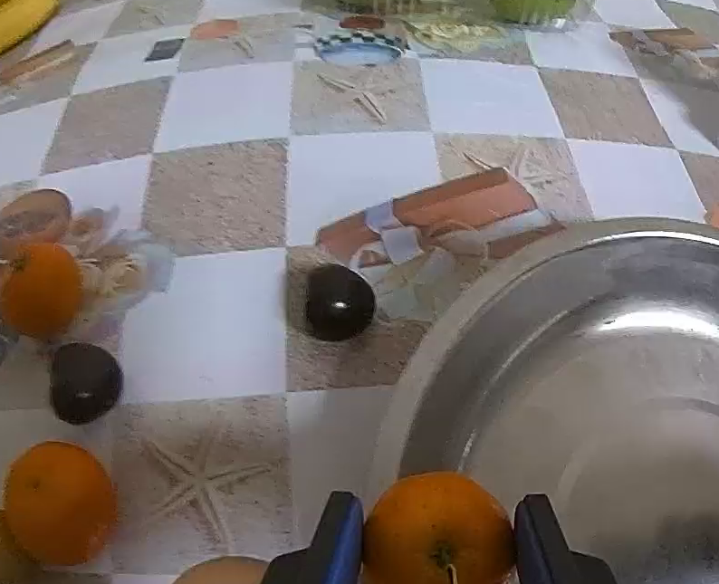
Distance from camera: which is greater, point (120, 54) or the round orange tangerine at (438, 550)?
point (120, 54)
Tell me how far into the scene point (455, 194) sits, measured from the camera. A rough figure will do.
approximately 24 cm
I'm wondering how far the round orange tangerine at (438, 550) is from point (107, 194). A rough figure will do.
approximately 22 cm
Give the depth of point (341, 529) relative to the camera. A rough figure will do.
approximately 10 cm
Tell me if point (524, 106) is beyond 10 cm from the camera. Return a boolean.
true
